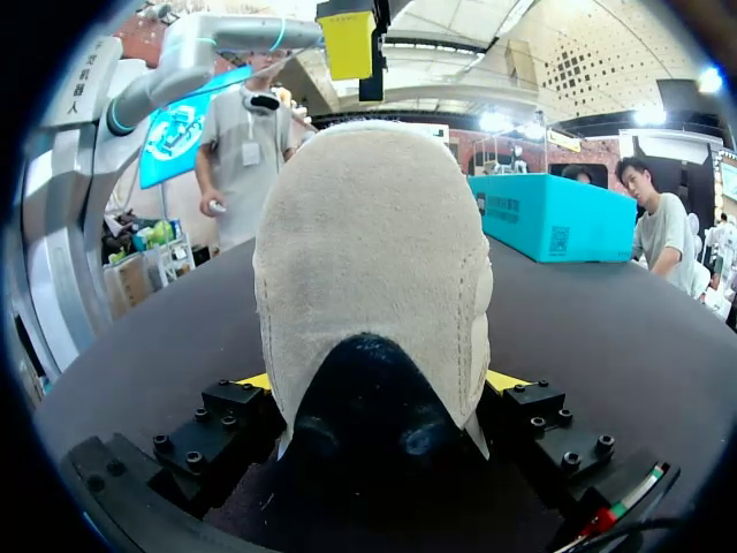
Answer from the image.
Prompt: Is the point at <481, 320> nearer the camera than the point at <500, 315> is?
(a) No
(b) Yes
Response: b

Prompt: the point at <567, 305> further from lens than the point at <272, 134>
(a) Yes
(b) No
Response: b

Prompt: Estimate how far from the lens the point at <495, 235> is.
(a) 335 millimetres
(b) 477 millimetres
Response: b

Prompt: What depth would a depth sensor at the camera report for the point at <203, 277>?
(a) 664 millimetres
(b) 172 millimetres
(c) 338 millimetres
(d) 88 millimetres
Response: c

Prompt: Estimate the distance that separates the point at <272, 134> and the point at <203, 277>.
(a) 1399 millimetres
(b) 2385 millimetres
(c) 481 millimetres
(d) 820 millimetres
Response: d

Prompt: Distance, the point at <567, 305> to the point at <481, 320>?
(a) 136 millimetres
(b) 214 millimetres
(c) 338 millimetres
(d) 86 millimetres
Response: b

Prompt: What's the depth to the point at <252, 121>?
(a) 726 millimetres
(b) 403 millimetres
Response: a

